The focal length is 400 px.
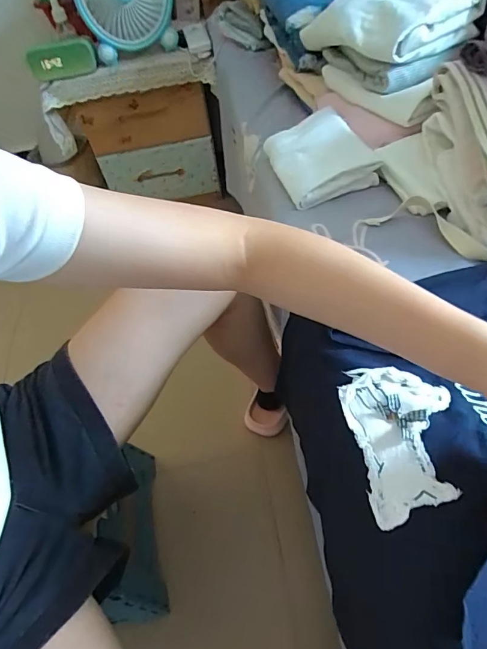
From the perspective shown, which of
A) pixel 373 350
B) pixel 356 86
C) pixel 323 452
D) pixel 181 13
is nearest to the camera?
pixel 373 350

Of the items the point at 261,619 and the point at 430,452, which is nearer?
the point at 430,452

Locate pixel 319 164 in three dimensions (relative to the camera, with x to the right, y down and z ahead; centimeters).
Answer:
(10.3, -21.7, 55.4)

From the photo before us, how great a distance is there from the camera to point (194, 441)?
2.679ft

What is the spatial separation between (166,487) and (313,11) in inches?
35.05

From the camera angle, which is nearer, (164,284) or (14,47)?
(164,284)

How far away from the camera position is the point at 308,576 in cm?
64.3

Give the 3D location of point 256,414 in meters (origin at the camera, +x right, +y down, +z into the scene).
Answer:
(0.027, 0.186, 0.805)

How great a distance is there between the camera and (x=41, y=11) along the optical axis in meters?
0.99

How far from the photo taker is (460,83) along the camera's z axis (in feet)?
1.56

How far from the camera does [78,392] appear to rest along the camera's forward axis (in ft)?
1.57

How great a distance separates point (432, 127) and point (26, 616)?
68.5 centimetres

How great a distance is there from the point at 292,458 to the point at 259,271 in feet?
1.81

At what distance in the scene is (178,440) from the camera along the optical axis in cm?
81.9

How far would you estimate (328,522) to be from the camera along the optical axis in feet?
1.64

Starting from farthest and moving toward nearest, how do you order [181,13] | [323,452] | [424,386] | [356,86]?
[181,13] > [356,86] > [323,452] > [424,386]

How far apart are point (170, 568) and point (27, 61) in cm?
113.8

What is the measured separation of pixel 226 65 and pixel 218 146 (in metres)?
0.21

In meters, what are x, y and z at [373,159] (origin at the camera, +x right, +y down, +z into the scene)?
(0.168, -0.212, 0.523)

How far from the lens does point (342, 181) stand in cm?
52.6

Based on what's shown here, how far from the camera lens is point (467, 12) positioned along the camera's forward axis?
53.8 centimetres

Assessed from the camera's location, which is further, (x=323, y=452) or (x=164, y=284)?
(x=323, y=452)

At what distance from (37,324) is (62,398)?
37.7 centimetres
